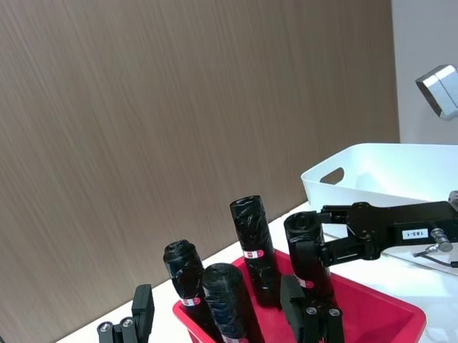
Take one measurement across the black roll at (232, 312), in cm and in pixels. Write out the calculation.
Real size: about 4.2 cm
Edges: (213, 319), (253, 305)
Size in the image = sqrt((253 - 213)^2 + (319 - 305)^2) = 42 px
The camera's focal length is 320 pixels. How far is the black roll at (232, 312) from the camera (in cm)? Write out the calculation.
Distance = focal length * real size / size in the image = 320 * 4.2 / 42 = 32.0 cm
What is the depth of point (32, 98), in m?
0.461
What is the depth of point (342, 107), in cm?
74.3
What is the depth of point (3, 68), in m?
0.439
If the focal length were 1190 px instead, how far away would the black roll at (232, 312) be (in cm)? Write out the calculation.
Distance = focal length * real size / size in the image = 1190 * 4.2 / 42 = 119.0 cm
